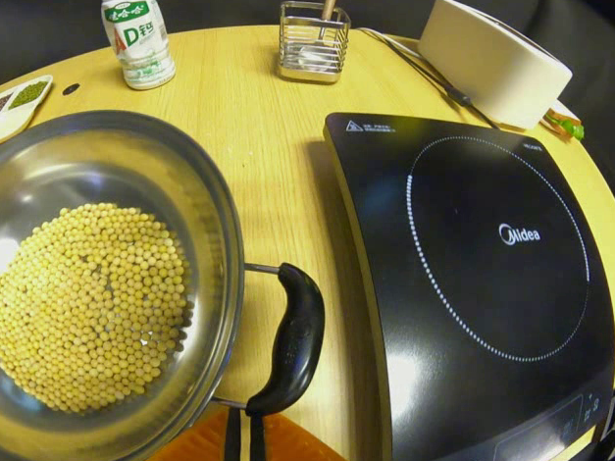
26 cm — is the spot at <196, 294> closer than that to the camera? Yep
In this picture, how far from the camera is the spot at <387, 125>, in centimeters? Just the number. 22.9
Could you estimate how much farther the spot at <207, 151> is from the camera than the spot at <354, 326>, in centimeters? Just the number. 6.8
